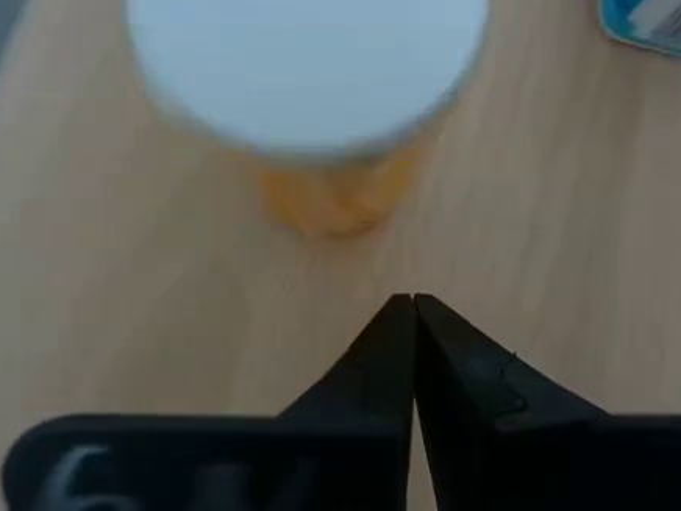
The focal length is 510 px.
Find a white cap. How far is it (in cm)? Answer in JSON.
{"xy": [316, 64], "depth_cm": 5.8}
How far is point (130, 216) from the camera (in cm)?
11.9
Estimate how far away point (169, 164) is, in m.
0.122
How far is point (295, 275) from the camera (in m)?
0.118
